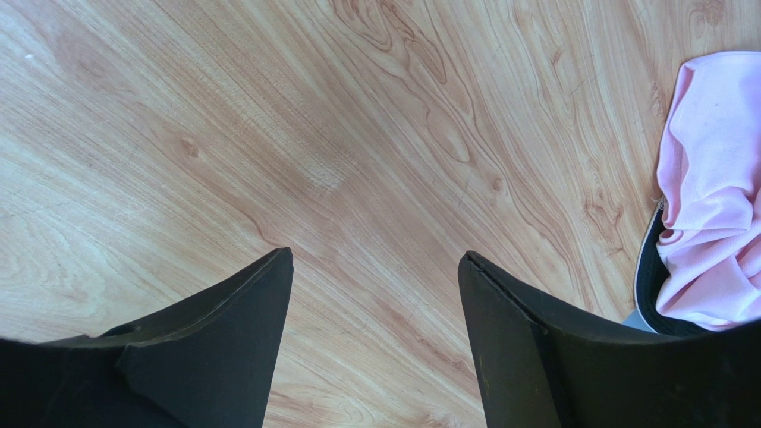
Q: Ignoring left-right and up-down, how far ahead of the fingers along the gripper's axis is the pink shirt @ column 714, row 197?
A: Approximately 0.121 metres.
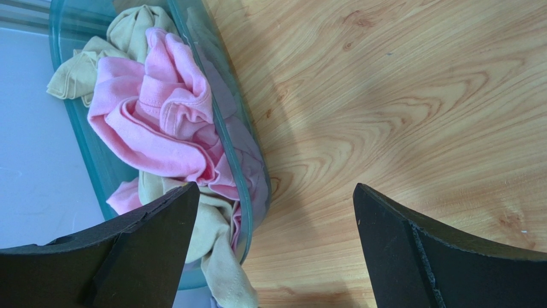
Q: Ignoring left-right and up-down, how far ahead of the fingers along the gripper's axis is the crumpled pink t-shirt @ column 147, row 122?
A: Approximately 0.063 metres.
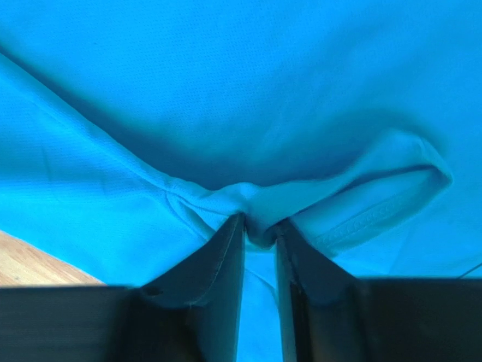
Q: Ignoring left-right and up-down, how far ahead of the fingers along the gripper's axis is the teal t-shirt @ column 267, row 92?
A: Approximately 0.073 metres.
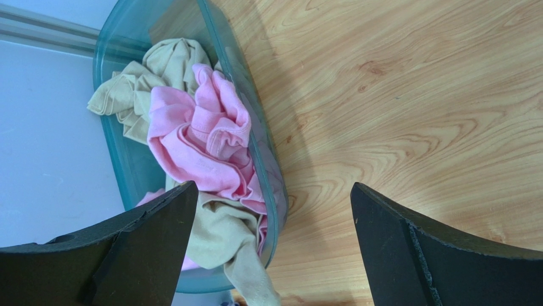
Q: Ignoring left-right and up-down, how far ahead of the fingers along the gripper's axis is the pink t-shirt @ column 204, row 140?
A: Approximately 0.077 metres.
